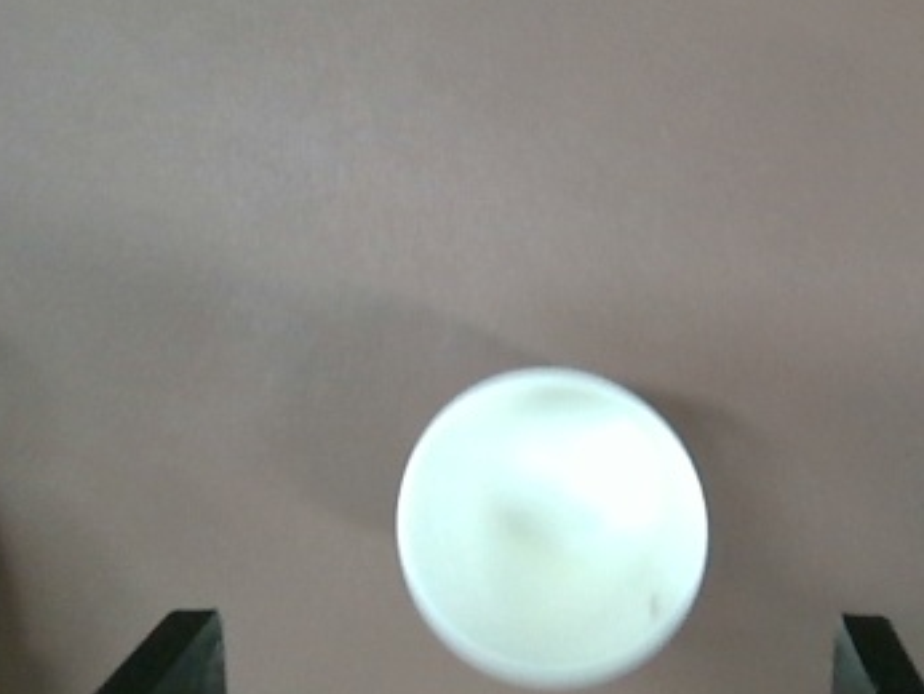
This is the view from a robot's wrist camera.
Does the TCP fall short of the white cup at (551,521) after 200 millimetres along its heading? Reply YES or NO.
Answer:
NO
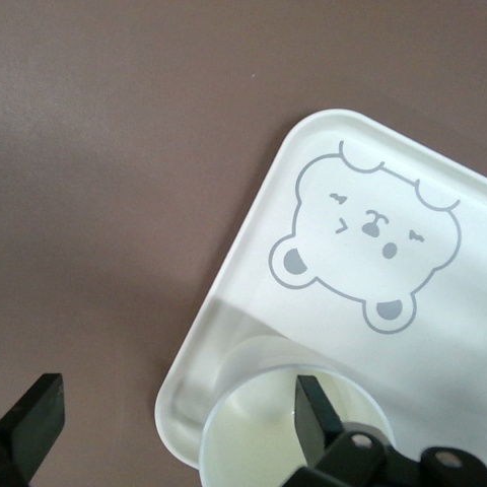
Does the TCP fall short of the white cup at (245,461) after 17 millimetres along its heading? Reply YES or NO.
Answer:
YES
